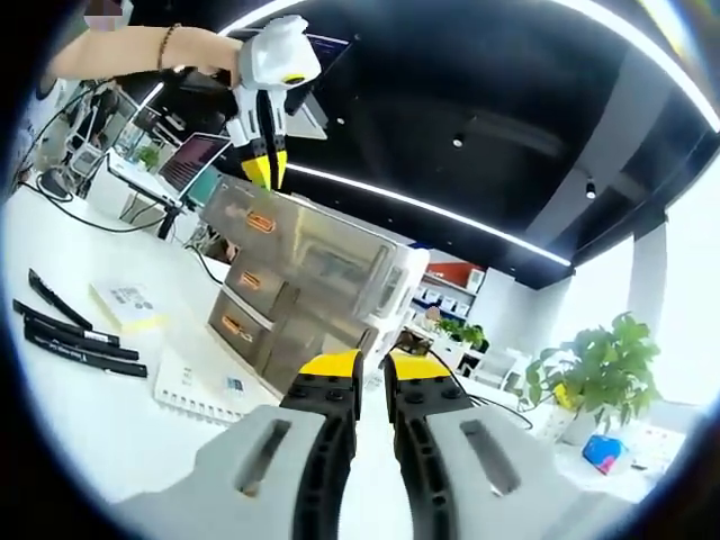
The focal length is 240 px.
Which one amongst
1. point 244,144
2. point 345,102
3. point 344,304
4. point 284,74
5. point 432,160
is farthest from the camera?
point 432,160

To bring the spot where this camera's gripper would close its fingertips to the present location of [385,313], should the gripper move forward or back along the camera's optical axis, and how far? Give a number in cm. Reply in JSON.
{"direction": "forward", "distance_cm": 10.9}

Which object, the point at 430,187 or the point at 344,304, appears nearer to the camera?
the point at 344,304

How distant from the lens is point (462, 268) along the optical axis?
192.11 inches

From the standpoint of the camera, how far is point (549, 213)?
2359 mm

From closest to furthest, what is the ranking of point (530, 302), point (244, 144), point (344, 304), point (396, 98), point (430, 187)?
point (344, 304), point (244, 144), point (396, 98), point (430, 187), point (530, 302)

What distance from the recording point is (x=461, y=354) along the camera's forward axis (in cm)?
252.6

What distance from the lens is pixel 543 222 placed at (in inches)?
101.36

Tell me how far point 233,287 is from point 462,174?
3.106 m

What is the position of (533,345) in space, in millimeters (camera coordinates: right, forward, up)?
(2821, 3150, -1626)

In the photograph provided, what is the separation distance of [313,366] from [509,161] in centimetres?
280.5

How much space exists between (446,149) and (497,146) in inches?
26.36

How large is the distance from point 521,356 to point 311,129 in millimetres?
4071

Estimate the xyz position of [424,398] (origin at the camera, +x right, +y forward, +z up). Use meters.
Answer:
(0.018, 0.067, -0.050)

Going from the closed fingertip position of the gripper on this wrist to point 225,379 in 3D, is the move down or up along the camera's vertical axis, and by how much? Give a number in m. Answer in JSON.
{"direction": "down", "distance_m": 0.077}

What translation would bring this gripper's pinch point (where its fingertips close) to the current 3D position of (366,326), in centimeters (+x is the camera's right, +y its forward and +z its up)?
(-1.5, 10.8, -2.2)

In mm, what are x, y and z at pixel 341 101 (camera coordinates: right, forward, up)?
(-362, 2581, 1906)

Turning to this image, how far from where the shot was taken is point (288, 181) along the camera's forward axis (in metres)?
5.617

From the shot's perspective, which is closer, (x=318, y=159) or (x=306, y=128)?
(x=306, y=128)

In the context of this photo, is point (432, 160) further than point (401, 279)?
Yes

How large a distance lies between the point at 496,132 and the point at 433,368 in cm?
254.6

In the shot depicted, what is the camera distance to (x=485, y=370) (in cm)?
227.9

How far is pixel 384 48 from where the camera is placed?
1.618 m

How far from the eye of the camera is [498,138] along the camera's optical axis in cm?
198.5

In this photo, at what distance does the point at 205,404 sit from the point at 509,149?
2.752m

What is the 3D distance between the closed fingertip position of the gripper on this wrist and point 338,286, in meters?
0.057

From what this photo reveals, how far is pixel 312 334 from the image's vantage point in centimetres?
24.5
